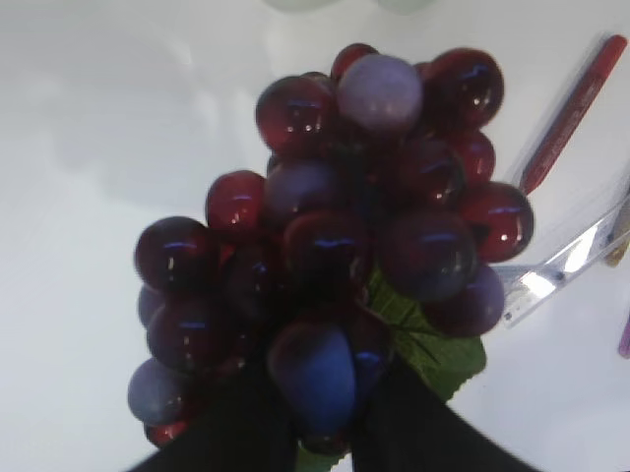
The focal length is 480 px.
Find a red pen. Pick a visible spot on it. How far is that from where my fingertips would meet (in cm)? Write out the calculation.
Where the fingertips would meet: pixel (324, 346), depth ≈ 12.0 cm
Red pen: pixel (576, 109), depth ≈ 34.2 cm
Forward = object depth − fingertip depth = 34.2 − 12.0 = 22.2 cm
Right of the fingertips ≈ 18.0 cm
Down from the fingertips ≈ -10.9 cm
Distance = √(forward² + right² + down²) = √(22.2² + 18.0² + (-10.9)²) = 30.6 cm
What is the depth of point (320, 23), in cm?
29.8
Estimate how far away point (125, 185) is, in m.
0.286
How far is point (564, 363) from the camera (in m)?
0.393
